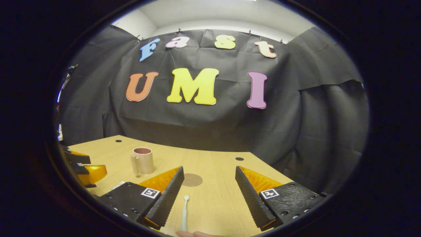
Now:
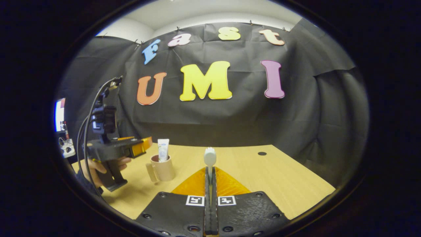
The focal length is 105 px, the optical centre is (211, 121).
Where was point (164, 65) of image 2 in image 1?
[158, 65]
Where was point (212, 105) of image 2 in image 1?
[196, 109]
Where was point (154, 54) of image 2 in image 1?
[150, 52]
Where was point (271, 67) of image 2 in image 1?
[257, 79]
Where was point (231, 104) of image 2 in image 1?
[214, 110]
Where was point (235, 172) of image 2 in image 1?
[211, 173]
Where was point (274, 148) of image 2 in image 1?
[252, 155]
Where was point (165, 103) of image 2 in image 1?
[152, 102]
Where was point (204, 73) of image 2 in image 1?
[193, 78]
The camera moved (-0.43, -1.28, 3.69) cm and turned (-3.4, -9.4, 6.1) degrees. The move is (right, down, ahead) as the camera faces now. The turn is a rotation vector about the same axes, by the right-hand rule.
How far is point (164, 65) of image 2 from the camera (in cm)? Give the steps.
In image 1: (158, 65)
Lens distortion: too large to triangulate
Estimated depth ≈ 75.1 cm
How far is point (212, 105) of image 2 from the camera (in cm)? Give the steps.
In image 1: (196, 109)
Lens distortion: small
Without the rotation = (196, 109) rotated by (3.4, 9.4, -6.1) degrees = (212, 104)
Shift in y = 104 - 105 = -1 px, too small to triangulate
Estimated depth ≈ 68.4 cm
